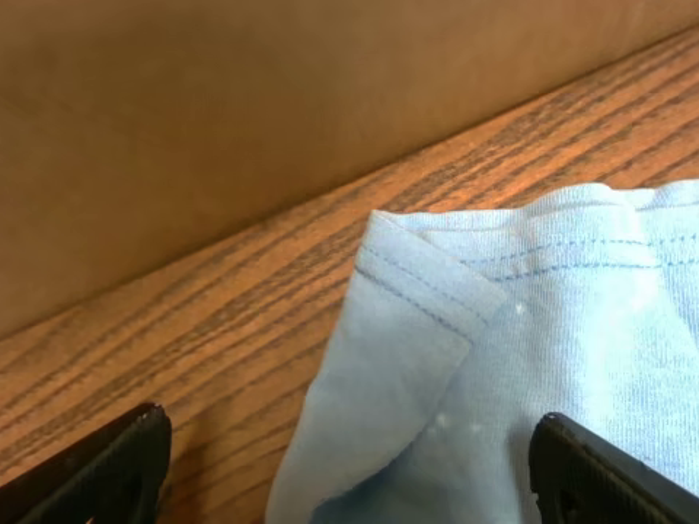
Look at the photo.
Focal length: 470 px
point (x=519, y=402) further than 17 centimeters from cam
no
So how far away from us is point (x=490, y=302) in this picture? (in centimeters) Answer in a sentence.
The estimated depth of point (x=490, y=302) from the camera is 12.7 centimeters.
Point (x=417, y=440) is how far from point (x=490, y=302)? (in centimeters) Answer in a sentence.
In the real scene, point (x=490, y=302) and point (x=417, y=440) are separated by 4.1 centimeters, point to point.
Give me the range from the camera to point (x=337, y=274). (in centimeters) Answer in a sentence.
Point (x=337, y=274) appears at a camera distance of 13.9 centimeters.
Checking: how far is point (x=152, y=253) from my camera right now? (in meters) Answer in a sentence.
From where the picture was taken, point (x=152, y=253) is about 0.147 meters away.
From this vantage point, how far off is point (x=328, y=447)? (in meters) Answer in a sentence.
In this image, the depth of point (x=328, y=447) is roughly 0.121 meters.
